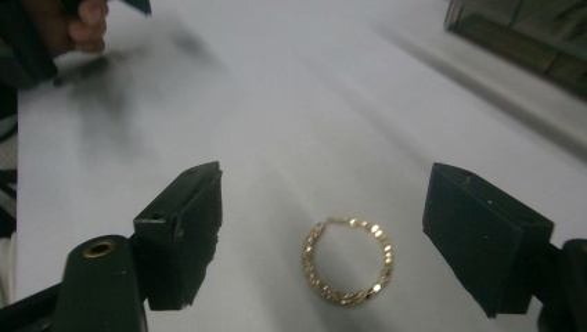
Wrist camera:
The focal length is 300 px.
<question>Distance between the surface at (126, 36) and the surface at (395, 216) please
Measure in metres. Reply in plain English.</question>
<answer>Estimated: 0.329 metres.</answer>
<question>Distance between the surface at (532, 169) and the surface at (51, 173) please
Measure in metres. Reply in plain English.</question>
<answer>Estimated: 0.314 metres.</answer>
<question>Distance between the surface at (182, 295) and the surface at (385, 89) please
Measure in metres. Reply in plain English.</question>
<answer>Estimated: 0.193 metres.</answer>
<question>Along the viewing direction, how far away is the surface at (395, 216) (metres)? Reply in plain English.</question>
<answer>0.161 metres, roughly.</answer>
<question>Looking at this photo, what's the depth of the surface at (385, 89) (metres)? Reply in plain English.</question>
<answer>I'd say 0.216 metres.</answer>
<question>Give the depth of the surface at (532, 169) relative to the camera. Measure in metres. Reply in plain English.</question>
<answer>Somewhere near 0.163 metres.</answer>
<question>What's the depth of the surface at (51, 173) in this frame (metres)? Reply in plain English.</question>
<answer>Roughly 0.220 metres.</answer>
